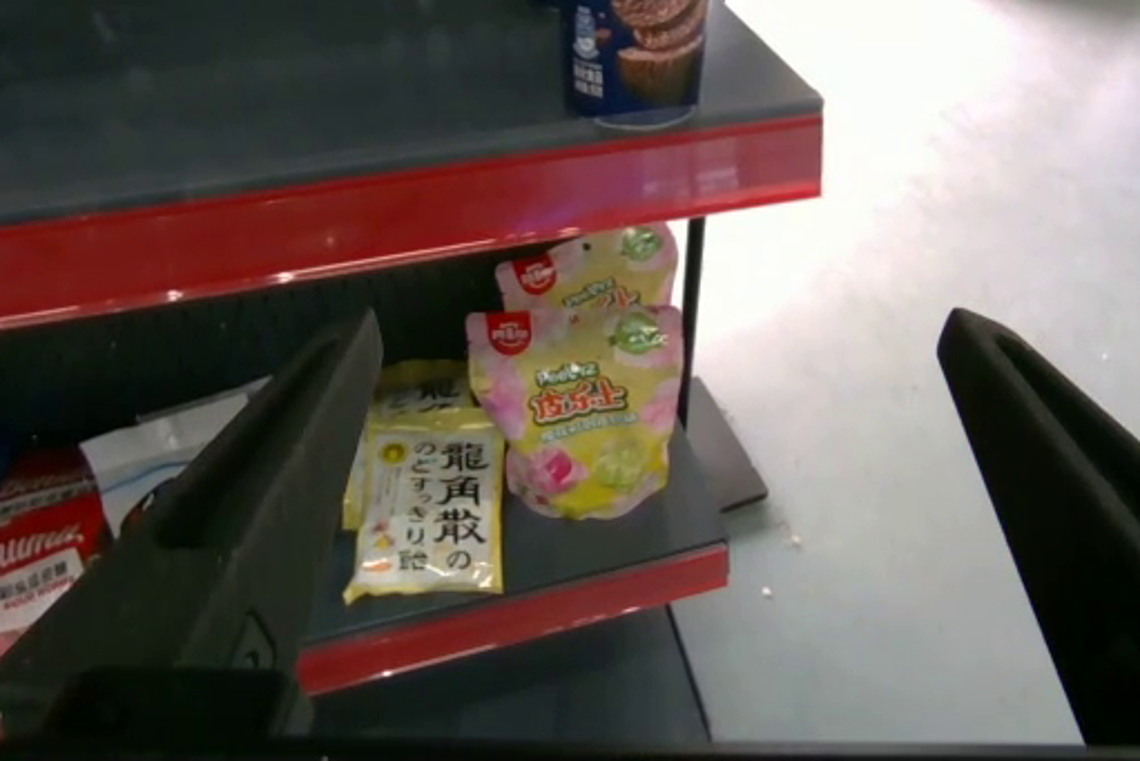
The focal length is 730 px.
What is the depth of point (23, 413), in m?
0.716
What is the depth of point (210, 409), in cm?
68.4
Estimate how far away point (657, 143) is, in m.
0.335
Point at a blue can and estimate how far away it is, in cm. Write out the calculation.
Pixel: (634, 1)
Opposite edges: (563, 42), (703, 42)
Span in pixels = 703 - 563 = 140 px
Actual span: about 6.2 cm
Distance = focal length * actual span / span in pixels = 730 * 6.2 / 140 = 32.3 cm
